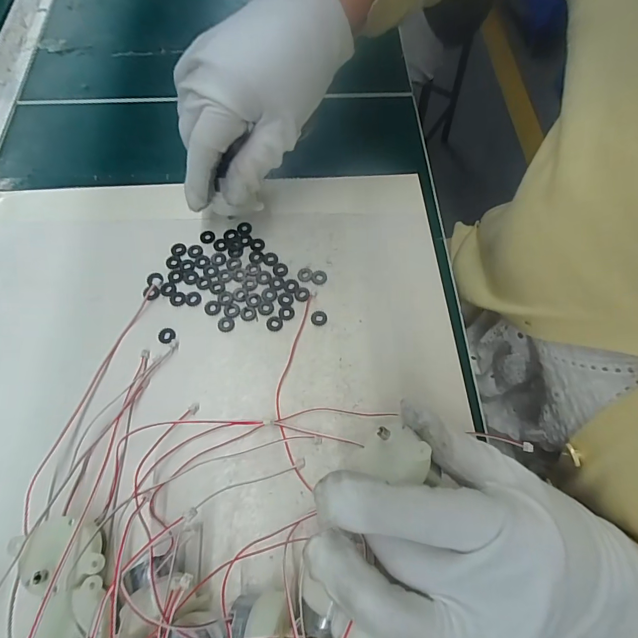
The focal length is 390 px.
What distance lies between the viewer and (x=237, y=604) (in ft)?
0.603

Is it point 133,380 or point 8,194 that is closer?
point 133,380

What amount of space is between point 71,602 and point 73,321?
157 mm

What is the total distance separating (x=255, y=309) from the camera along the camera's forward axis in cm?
26.2

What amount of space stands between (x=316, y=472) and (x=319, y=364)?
6.4 centimetres

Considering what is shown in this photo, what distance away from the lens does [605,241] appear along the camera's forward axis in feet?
0.606

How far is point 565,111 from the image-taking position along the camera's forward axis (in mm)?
216

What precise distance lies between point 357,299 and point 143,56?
0.313m

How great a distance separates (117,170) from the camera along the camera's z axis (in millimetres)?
309

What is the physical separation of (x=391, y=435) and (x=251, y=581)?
4.26 inches

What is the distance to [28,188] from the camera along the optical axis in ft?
0.979

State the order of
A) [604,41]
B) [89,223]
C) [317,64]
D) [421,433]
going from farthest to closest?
[89,223] > [317,64] > [604,41] > [421,433]

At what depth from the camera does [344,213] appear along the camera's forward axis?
29.5cm

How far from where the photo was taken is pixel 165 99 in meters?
0.338

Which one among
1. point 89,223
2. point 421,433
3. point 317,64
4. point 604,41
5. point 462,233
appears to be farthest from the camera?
point 462,233

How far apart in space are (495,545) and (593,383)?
106 mm

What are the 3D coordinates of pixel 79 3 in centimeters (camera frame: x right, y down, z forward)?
(-24.0, -31.6, 38.9)

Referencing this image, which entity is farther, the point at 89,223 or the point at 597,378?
the point at 89,223

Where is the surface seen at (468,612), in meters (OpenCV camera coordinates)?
(0.057, 0.113, 0.149)

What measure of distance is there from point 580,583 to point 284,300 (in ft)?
0.684

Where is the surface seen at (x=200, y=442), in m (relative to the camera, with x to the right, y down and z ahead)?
(-0.069, 0.072, 0.227)

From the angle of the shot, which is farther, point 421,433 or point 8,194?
point 8,194

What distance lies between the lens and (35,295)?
10.33 inches
